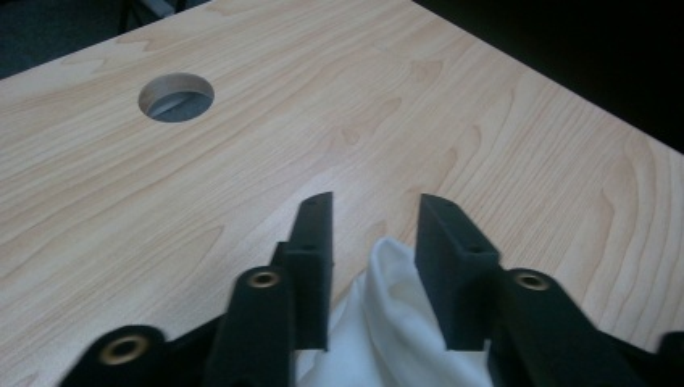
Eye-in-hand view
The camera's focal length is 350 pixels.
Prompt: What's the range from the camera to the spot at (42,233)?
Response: The distance from the camera to the spot at (42,233) is 18.1 cm.

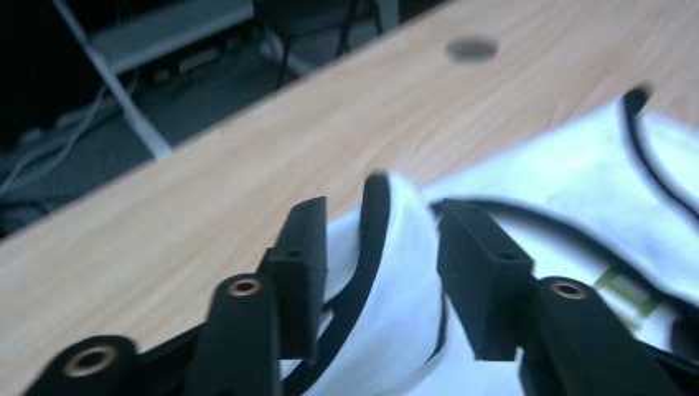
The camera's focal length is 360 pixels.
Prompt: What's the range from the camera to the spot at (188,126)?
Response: The distance from the camera to the spot at (188,126) is 153.9 cm.

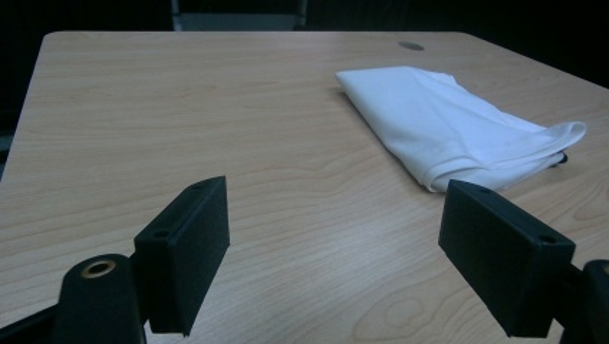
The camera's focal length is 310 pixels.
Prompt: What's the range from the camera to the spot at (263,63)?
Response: The distance from the camera to the spot at (263,63) is 40.5 cm.

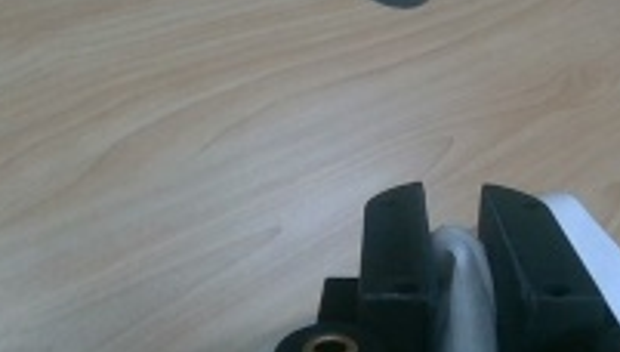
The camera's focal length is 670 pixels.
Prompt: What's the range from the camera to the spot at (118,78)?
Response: The distance from the camera to the spot at (118,78) is 29.6 cm.

